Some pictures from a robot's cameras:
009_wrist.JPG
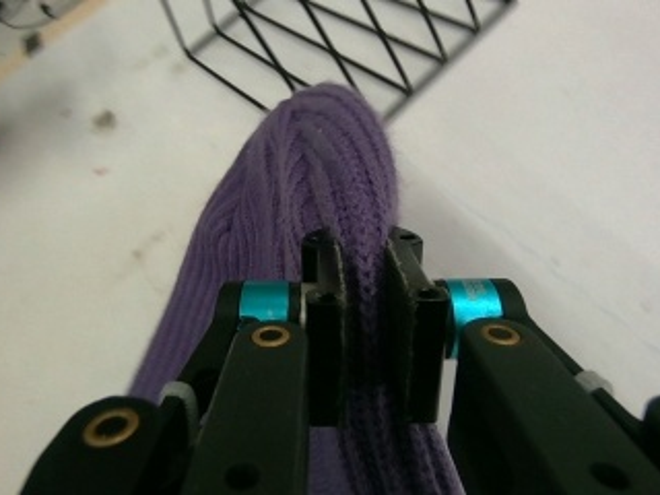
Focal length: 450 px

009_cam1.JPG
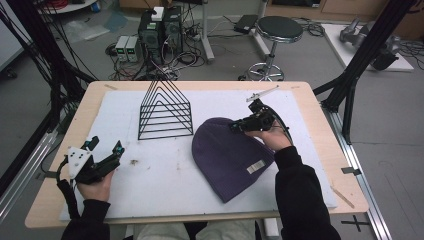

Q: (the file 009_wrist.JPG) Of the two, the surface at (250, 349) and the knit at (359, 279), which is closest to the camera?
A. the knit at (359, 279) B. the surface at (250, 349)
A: B
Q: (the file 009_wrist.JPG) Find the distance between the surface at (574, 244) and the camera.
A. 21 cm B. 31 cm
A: A
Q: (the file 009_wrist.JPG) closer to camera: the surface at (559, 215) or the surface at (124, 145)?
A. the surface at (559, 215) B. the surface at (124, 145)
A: A
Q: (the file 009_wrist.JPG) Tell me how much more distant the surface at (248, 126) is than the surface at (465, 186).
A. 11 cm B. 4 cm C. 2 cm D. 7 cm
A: D
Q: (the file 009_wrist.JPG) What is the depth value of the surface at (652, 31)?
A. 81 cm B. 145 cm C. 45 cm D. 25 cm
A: D
